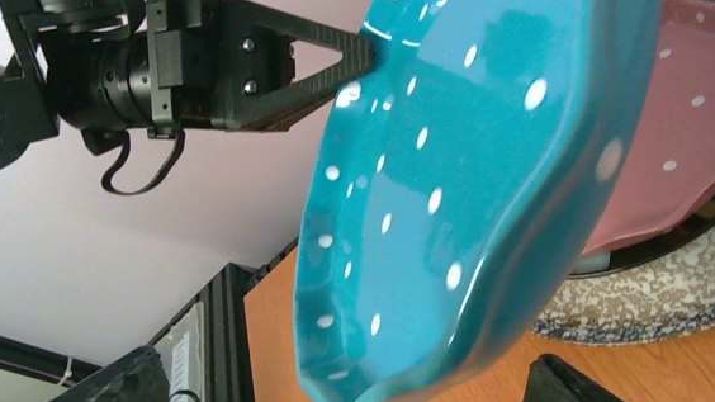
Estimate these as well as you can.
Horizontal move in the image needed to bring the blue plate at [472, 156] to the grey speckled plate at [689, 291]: right.
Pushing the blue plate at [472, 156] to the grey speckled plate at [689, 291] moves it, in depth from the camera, farther
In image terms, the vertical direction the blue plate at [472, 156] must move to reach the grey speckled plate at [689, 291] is down.
